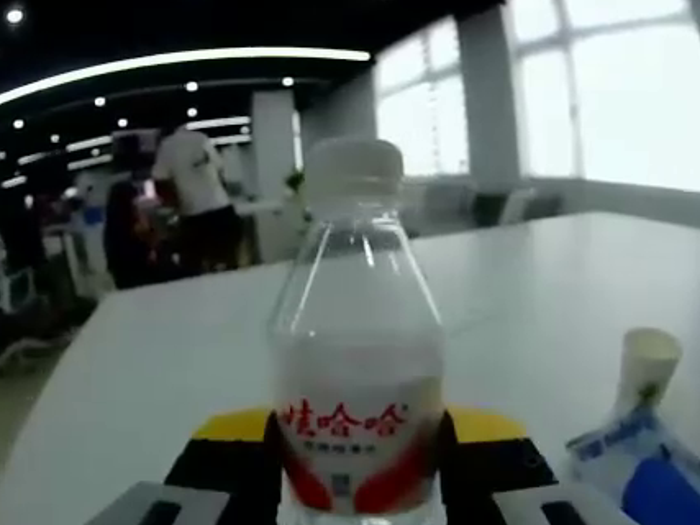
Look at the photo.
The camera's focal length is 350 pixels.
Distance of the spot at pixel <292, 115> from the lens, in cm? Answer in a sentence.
From the lens, the spot at pixel <292, 115> is about 533 cm away.
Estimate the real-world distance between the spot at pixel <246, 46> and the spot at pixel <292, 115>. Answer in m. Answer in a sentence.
A straight line from the spot at pixel <246, 46> to the spot at pixel <292, 115> would be 2.15 m long.
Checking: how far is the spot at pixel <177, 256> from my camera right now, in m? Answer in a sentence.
From the viewpoint of this photo, the spot at pixel <177, 256> is 2.17 m away.
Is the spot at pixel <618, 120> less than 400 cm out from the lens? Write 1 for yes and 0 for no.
1
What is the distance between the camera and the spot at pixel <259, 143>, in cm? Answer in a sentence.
The distance from the camera to the spot at pixel <259, 143> is 516 cm.
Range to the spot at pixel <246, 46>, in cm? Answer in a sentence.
Measured from the camera, the spot at pixel <246, 46> is 319 cm away.
